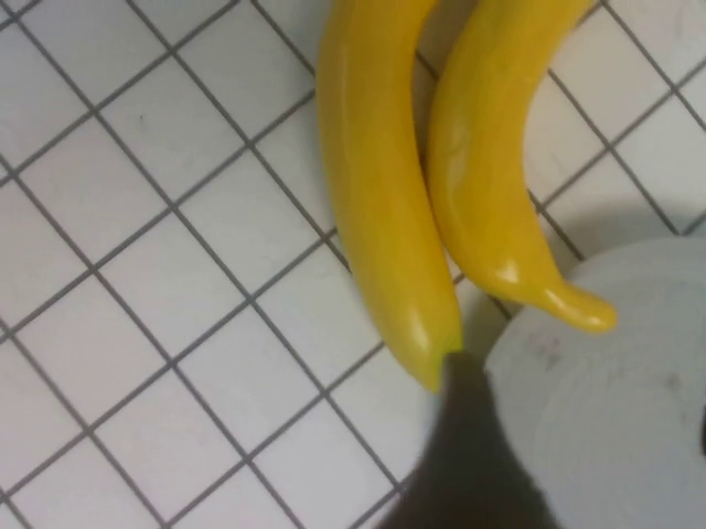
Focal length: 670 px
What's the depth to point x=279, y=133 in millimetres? 280
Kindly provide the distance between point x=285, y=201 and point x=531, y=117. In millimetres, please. 113
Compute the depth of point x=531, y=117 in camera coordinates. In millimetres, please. 293
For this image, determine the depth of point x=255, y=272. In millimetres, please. 276
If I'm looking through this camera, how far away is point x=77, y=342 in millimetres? 268
